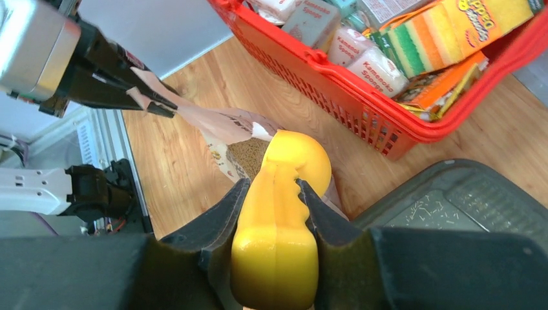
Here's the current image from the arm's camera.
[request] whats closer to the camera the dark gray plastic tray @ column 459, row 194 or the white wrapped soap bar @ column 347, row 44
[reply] dark gray plastic tray
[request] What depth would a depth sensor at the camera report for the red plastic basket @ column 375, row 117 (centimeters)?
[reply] 33.3
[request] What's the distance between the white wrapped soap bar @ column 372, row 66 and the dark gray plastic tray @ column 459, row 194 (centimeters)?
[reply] 20.4
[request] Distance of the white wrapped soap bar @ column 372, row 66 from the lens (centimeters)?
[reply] 35.9
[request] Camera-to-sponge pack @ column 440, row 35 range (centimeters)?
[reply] 32.1
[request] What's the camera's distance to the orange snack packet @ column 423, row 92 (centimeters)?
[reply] 34.0
